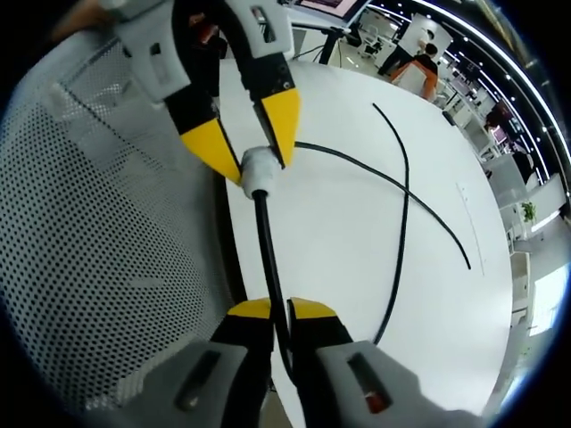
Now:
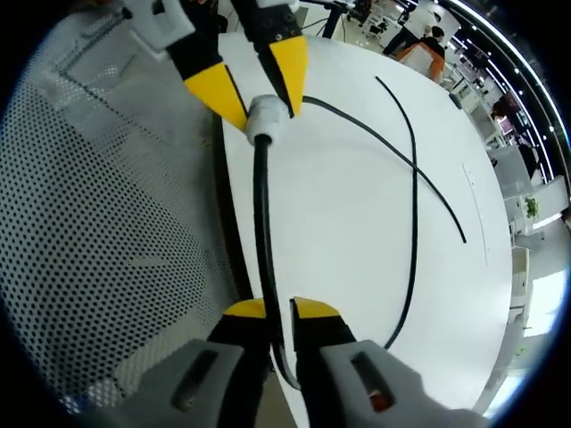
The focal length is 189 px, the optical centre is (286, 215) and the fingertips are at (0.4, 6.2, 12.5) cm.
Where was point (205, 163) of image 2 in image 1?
[204, 186]
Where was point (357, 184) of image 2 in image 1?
[350, 212]
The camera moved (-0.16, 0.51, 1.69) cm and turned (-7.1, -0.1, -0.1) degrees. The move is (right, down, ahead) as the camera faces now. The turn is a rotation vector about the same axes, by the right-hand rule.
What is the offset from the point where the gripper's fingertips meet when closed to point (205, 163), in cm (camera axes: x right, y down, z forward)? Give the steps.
Match in image 1: (204, 186)
Lens distortion: small
Corrected for the turn = (204, 186) rotated by (7.1, 0.1, 0.1) degrees = (202, 161)
Shift in x = 202 − 205 = -3 px, too small to triangulate
Estimated depth ≈ 19.4 cm
Right of the camera ≈ -9.1 cm
Down from the camera ≈ -5.9 cm
Offset = (right, down, depth) − fingertips = (-9.1, -5.9, 19.4) − (0.4, 6.2, 12.5) = (-9.5, -12.1, 6.9) cm
Between the fingers? no
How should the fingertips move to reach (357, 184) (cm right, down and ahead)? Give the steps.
Match in image 1: (350, 212)
Lens distortion: small
Corrected for the turn = (350, 212) rotated by (7.1, 0.1, 0.1) degrees = (351, 189)
Shift in x = 351 − 357 = -6 px, too small to triangulate
Estimated depth ≈ 21.7 cm
Right of the camera ≈ 8.7 cm
Down from the camera ≈ -3.9 cm
Offset = (right, down, depth) − fingertips = (8.7, -3.9, 21.7) − (0.4, 6.2, 12.5) = (8.3, -10.1, 9.2) cm
Between the fingers? no
